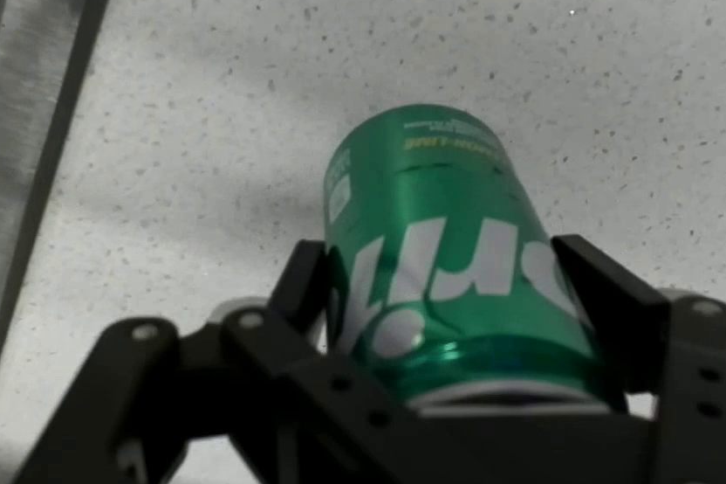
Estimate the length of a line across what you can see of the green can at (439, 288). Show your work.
True span ≈ 5.5 cm
Edge pixels: (328, 341), (547, 237)
Span in the image = √((547 − 328)² + (341 − 237)²) = 242 px
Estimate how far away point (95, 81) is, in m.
0.219
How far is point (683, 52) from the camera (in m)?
0.217
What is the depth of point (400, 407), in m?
0.085
